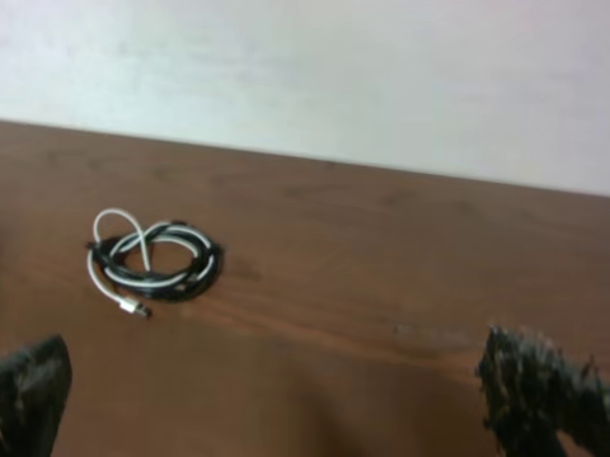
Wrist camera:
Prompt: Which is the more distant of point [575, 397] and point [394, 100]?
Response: Point [394, 100]

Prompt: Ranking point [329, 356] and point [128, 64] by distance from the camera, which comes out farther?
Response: Point [128, 64]

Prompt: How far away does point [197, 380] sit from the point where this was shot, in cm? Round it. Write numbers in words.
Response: Thirty-three centimetres

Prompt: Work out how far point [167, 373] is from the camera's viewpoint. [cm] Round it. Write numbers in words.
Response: Thirty-three centimetres

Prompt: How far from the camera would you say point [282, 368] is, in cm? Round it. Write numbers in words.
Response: Thirty-four centimetres

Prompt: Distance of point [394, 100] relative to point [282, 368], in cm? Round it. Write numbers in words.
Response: Forty centimetres

